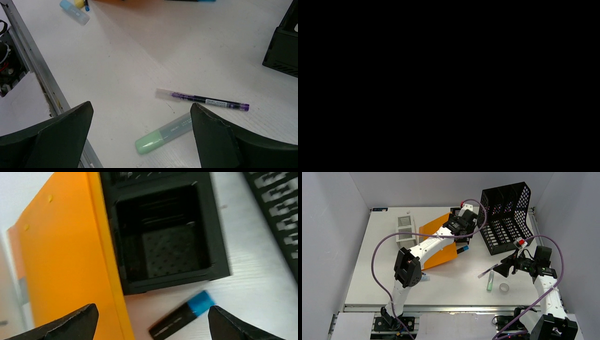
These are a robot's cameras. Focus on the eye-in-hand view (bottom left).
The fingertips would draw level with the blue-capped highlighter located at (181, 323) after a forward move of 6.2 cm.
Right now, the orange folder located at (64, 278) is 13.1 cm from the gripper tips.
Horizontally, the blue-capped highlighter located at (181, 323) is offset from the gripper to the right.
